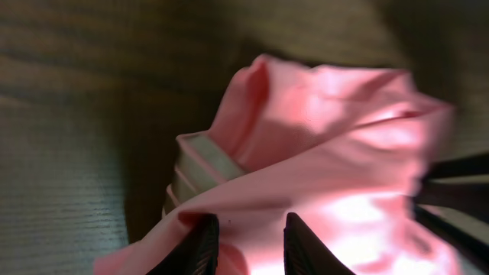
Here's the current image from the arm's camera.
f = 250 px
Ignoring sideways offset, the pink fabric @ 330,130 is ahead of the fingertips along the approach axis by 8 cm.
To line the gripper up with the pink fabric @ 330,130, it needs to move 5 cm right.
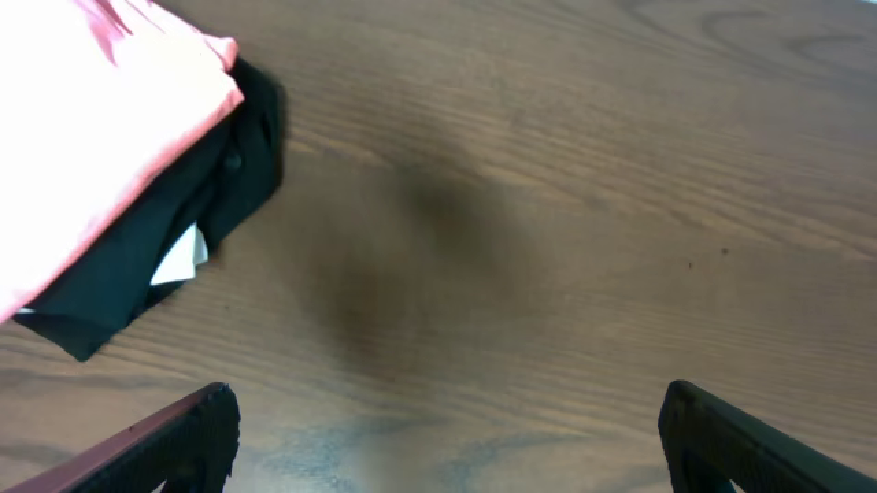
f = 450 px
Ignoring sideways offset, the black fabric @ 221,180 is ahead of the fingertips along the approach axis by 21 cm.
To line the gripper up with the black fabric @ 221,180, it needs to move 15 cm left.
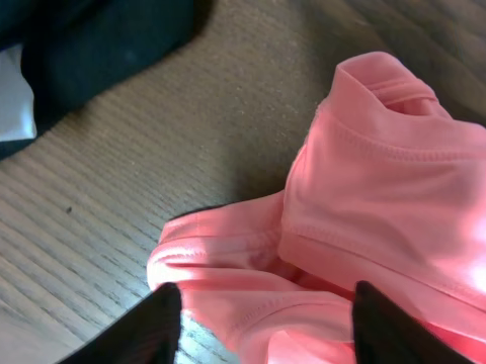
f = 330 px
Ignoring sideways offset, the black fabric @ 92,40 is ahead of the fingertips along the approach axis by 6 cm.
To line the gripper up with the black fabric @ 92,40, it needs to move 6 cm left.
